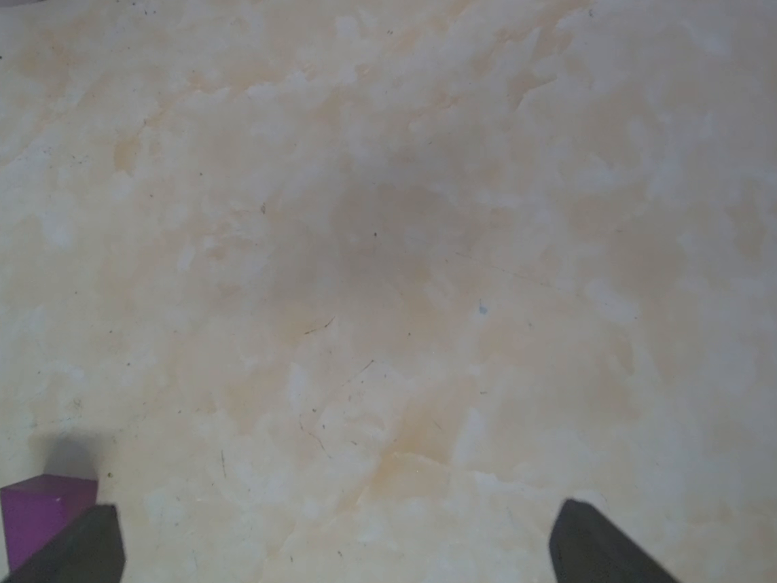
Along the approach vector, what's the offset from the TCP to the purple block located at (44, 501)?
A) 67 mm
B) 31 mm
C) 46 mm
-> A
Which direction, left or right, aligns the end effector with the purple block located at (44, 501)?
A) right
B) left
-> B
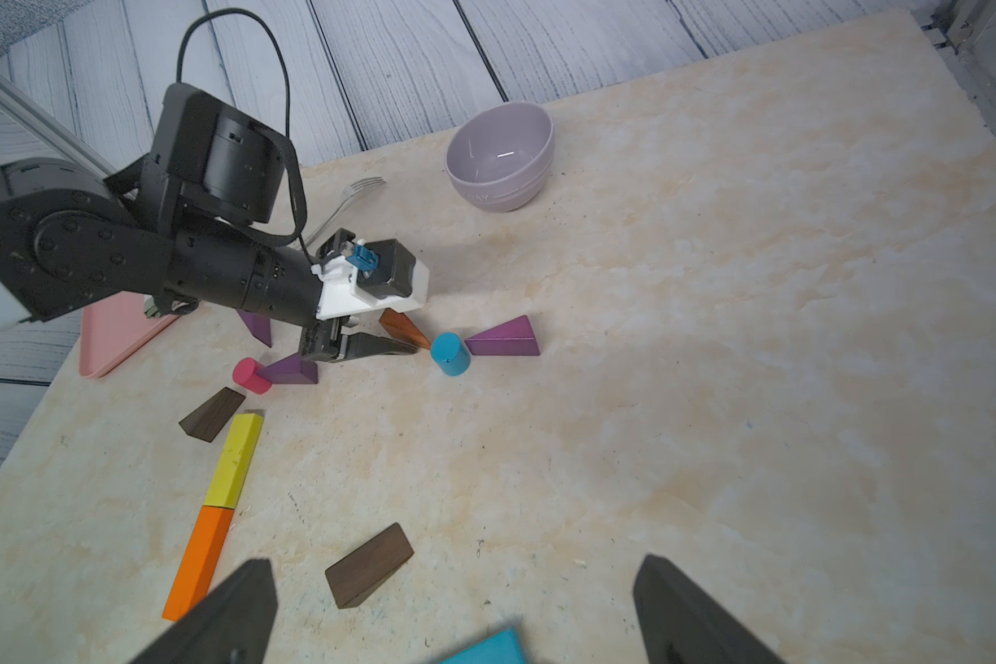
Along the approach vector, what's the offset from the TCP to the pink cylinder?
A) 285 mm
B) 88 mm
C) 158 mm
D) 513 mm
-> A
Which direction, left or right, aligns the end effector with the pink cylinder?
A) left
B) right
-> A
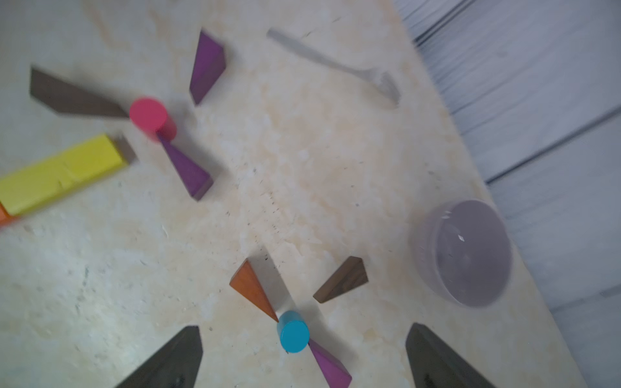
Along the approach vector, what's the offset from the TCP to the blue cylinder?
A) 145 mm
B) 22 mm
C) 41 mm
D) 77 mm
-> D
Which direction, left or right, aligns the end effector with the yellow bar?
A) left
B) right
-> A
